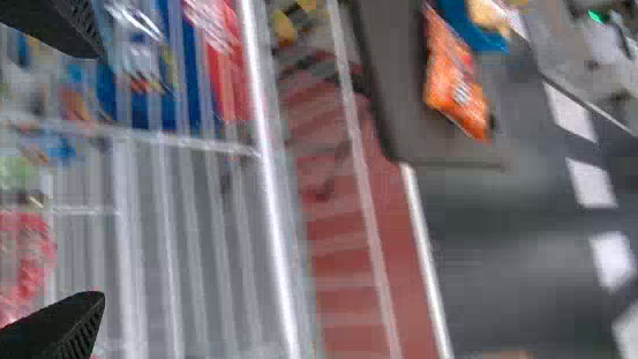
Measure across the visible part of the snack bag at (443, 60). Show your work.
Physical size ≈ 35.0 cm
Edges: (426, 3), (465, 132)
Size in the image = √((465 - 426)² + (132 - 3)²) = 135 px
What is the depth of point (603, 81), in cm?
620.3
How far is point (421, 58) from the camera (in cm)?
110.9
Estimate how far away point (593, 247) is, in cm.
465.0
